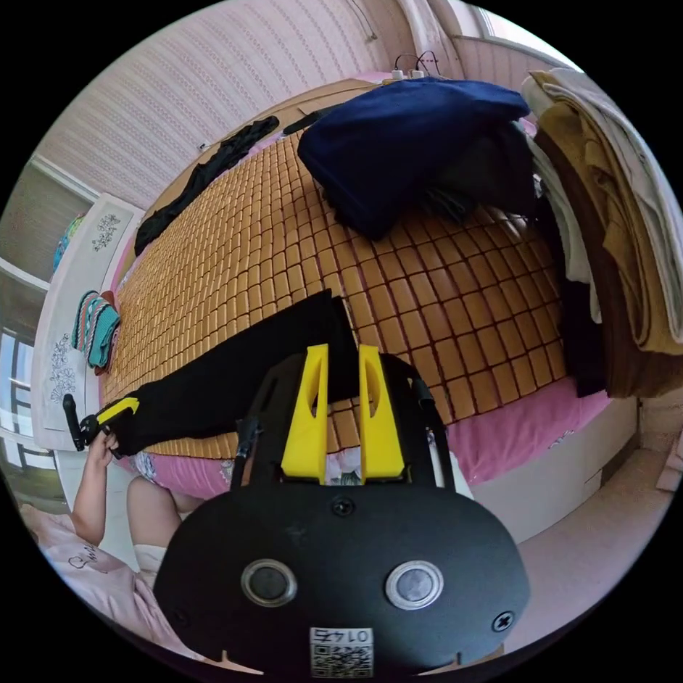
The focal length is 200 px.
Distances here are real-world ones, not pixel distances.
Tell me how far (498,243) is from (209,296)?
1.380 feet

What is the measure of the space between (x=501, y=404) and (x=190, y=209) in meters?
0.879

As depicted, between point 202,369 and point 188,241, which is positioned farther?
point 188,241

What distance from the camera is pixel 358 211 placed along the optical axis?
0.190 meters

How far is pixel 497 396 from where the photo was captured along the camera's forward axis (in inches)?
5.66

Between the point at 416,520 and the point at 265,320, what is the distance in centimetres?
24.4

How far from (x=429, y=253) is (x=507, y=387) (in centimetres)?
15.5

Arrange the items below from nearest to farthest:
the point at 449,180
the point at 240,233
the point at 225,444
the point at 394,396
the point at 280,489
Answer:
the point at 280,489 → the point at 394,396 → the point at 449,180 → the point at 225,444 → the point at 240,233

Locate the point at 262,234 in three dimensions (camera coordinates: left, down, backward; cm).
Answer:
(13.1, -17.7, -29.4)

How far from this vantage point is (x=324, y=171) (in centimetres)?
19.6

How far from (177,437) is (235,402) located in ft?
0.591

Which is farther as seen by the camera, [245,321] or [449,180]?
[245,321]

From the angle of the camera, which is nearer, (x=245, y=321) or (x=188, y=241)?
(x=245, y=321)

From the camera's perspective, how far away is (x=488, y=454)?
13.7cm

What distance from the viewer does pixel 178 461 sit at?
0.827 feet

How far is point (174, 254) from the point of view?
422mm

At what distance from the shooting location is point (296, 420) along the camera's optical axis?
7.2 centimetres

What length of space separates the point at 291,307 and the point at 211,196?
54.4cm

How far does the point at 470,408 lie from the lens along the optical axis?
15.0cm

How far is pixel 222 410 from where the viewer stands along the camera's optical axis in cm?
23.4

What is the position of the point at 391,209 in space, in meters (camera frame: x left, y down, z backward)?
(-0.049, -0.132, -0.174)

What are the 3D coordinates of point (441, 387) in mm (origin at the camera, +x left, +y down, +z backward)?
(-89, 40, -163)

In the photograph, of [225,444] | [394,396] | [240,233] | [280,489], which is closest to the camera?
[280,489]
